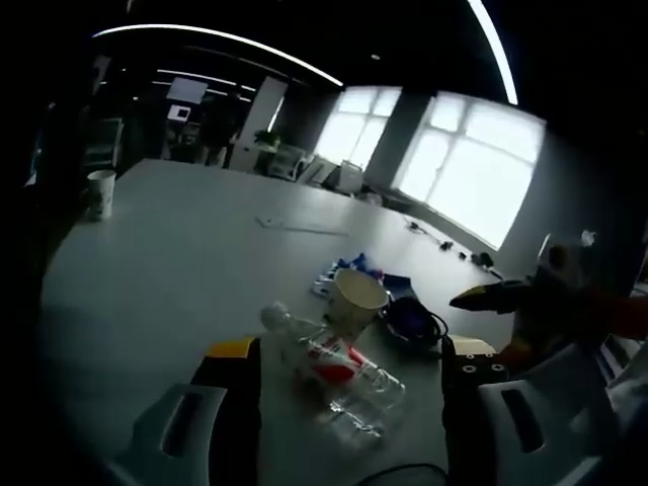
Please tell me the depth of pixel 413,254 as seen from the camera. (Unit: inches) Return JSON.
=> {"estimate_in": 30.8}
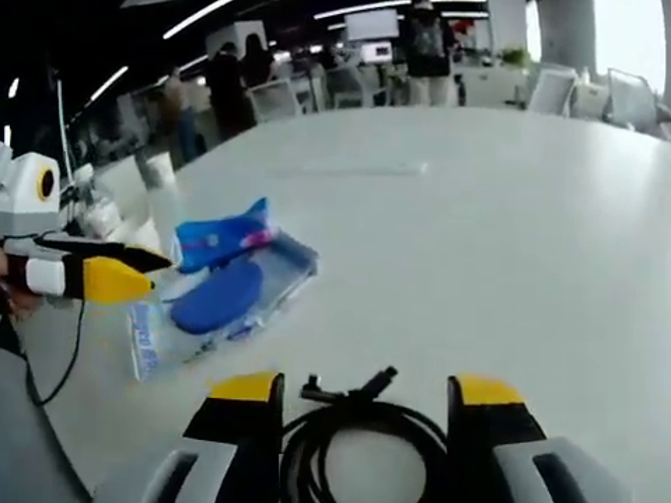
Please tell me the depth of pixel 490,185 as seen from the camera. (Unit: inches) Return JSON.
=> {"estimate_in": 15.0}
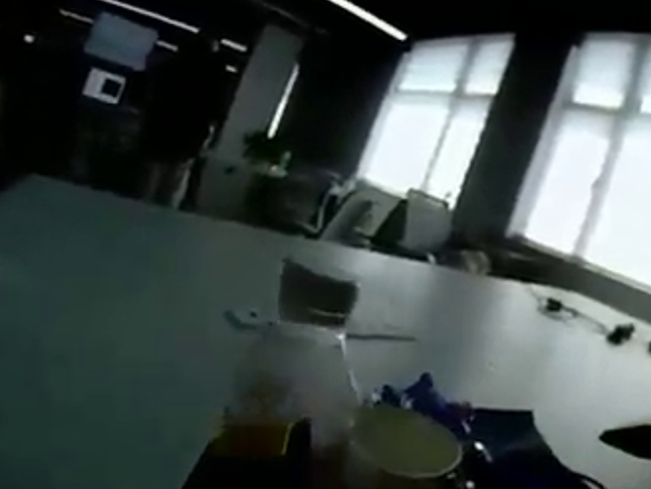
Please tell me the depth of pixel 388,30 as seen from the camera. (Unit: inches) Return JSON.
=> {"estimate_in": 164.2}
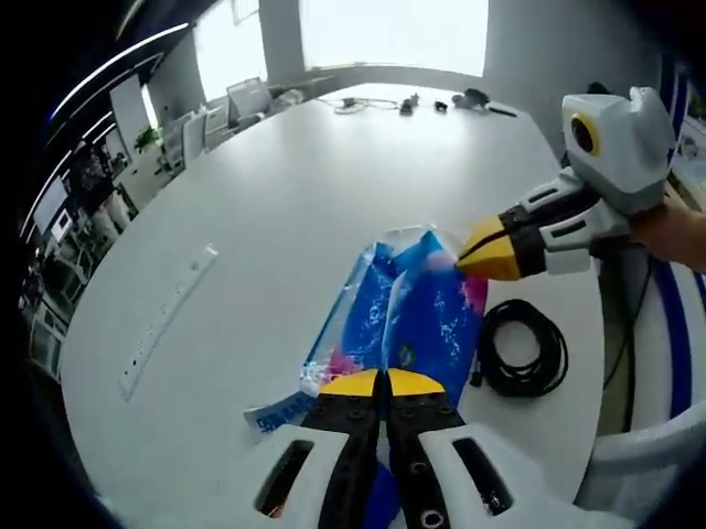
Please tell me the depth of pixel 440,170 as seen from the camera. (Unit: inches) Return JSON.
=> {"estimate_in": 16.4}
